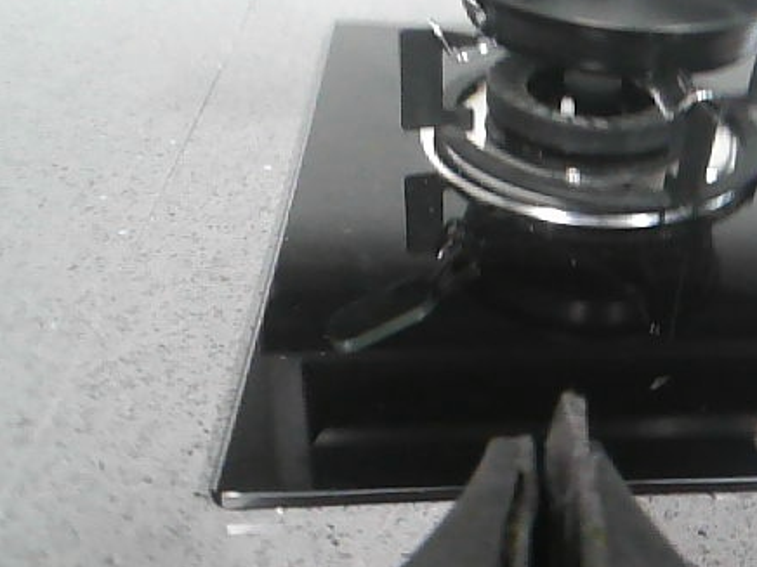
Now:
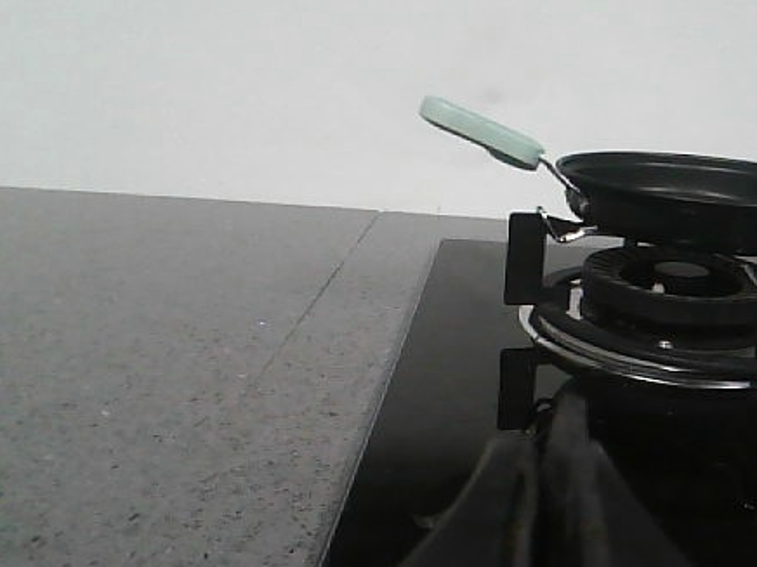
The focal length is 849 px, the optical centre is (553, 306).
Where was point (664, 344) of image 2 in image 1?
[571, 173]
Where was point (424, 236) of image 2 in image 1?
[315, 18]
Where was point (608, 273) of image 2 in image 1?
[514, 86]
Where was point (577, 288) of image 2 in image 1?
[482, 102]
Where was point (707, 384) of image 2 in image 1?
[614, 219]
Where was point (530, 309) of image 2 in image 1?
[432, 133]
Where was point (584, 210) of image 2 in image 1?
[482, 24]
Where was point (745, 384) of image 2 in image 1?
[653, 217]
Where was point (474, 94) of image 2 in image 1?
out of view
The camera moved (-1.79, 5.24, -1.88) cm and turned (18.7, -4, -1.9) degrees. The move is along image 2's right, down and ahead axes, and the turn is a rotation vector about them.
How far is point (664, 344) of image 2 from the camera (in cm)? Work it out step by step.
In image 1: (571, 173)
Lens distortion: small
Corrected for the turn = (571, 173) rotated by (-18.7, 4, 1.9) degrees = (631, 454)
Shift in y = 454 - 344 = 110 px
Pixels from centre = 454 - 306 = 148 px
Depth = (focal length · move down - pixels from centre · move ahead) / shift = (849 · 5.24 - 148 · (-1.88)) / 110 = (4448.76 - (-278.24)) / 110 = 4727 / 110 = 43.0 cm
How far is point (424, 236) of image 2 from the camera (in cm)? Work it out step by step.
In image 1: (315, 18)
Lens distortion: small
Corrected for the turn = (315, 18) rotated by (-18.7, 4, 1.9) degrees = (394, 302)
Shift in y = 302 - 236 = 66 px
Pixels from centre = 302 - 306 = -4 px
Depth = (focal length · move down - pixels from centre · move ahead) / shift = (849 · 5.24 - (-4) · (-1.88)) / 66 = (4448.76 - 7.52) / 66 = 4441.24 / 66 = 67.3 cm
